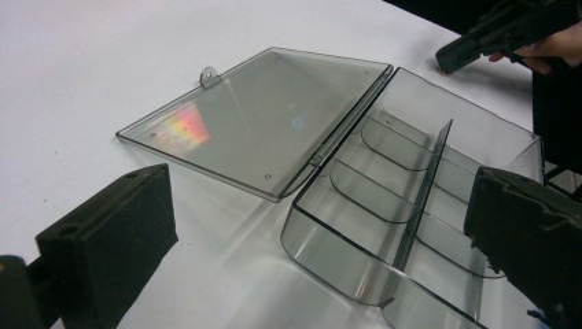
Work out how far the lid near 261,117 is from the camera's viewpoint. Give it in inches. 9.3 in.
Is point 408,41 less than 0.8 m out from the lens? Yes.
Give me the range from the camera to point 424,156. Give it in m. 0.248 m.
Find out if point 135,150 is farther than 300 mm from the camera No.
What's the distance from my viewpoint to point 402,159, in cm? 24.0 cm.
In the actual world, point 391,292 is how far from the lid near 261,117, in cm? 15.7 cm.
